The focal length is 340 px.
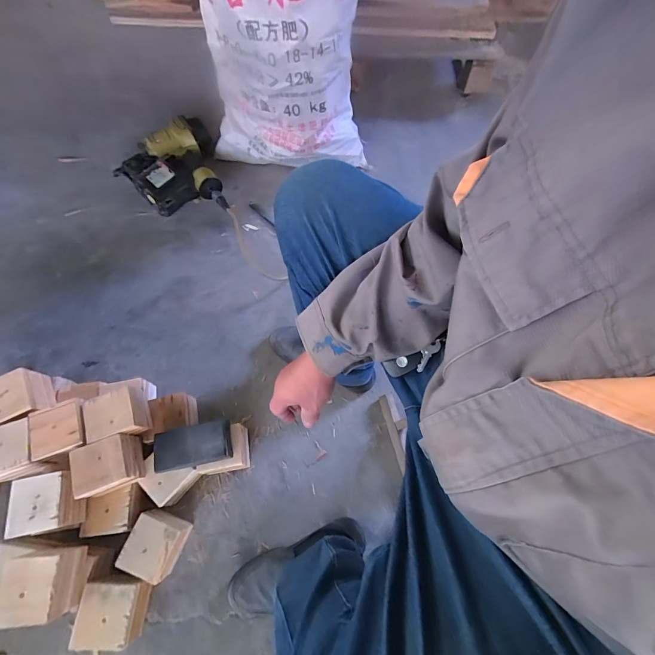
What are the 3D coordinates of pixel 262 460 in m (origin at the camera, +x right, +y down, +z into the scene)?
(-0.147, 0.298, 0.766)

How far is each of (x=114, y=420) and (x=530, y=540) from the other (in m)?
0.692

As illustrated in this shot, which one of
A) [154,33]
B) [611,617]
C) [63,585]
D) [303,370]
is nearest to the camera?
[611,617]

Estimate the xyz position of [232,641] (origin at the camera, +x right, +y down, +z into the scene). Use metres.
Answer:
(-0.185, 0.609, 0.661)

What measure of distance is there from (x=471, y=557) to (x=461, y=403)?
0.617ft

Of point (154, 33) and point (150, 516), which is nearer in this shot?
point (150, 516)

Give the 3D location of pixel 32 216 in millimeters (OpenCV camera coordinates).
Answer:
(-867, -328, 1003)

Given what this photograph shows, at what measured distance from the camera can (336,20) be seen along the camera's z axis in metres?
0.710

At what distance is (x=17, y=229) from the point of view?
3.158ft

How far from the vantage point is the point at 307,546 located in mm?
622

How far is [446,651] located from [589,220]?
1.145ft

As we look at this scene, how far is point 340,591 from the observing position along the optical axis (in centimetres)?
46.4

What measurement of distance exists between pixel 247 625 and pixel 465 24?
170.3 cm

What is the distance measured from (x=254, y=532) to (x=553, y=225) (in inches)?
30.00

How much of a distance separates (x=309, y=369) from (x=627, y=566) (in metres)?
0.341

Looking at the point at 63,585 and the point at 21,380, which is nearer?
the point at 63,585

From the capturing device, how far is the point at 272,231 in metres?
1.004

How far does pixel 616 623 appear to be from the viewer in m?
0.185

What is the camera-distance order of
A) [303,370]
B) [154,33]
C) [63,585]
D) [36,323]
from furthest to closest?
[154,33] → [36,323] → [63,585] → [303,370]

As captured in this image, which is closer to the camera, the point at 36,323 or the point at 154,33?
the point at 36,323

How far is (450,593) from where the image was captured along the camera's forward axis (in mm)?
316

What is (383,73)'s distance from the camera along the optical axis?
3.950ft

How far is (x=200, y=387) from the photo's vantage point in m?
0.826
